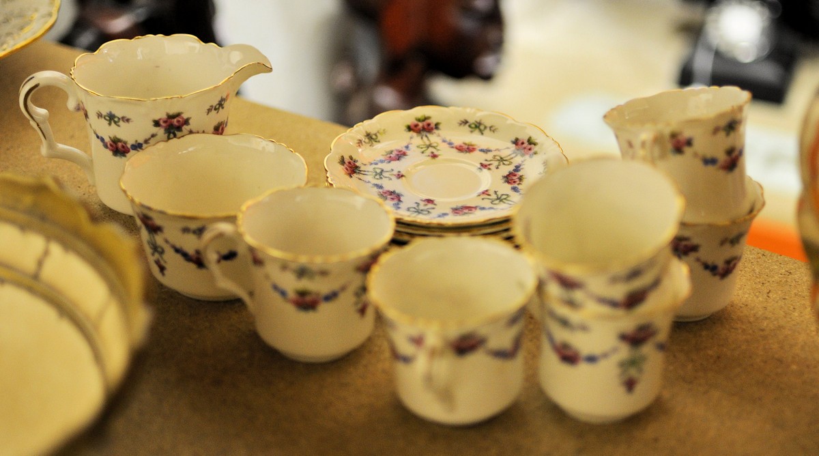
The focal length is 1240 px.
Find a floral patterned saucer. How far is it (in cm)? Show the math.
Pixel: (442, 163)
Edge pixels: (324, 161), (565, 163)
Apparent size = √((565 − 324)² + (163 − 161)²) = 241 px
Actual size ≈ 12.6 cm
Distance = focal length × actual size / apparent size = 1240 × 12.6 / 241 = 64.8 cm
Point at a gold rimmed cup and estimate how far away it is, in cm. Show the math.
Pixel: (304, 267)
Edge pixels: (289, 190), (323, 360)
Apparent size = √((323 − 289)² + (360 − 190)²) = 173 px
Actual size ≈ 7.7 cm
Distance = focal length × actual size / apparent size = 1240 × 7.7 / 173 = 55.2 cm
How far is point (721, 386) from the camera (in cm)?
55.1
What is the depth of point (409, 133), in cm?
67.3
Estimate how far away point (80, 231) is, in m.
0.513
